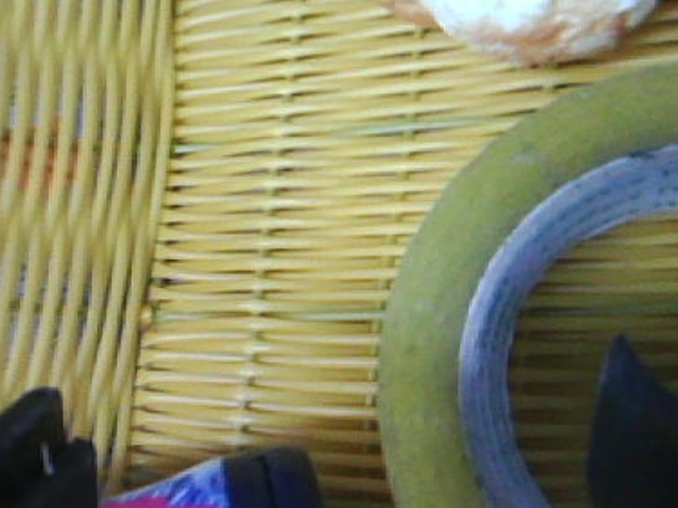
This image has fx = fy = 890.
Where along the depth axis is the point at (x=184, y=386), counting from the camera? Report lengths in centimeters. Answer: About 22.7 centimeters
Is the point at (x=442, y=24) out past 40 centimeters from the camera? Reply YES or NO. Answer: NO
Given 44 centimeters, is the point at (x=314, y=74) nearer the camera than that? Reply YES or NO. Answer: YES
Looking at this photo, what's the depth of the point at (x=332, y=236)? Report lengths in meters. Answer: About 0.223 meters
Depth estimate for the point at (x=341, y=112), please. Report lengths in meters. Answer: About 0.229 meters
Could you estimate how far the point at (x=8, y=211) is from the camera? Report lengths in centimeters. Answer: About 21.5 centimeters
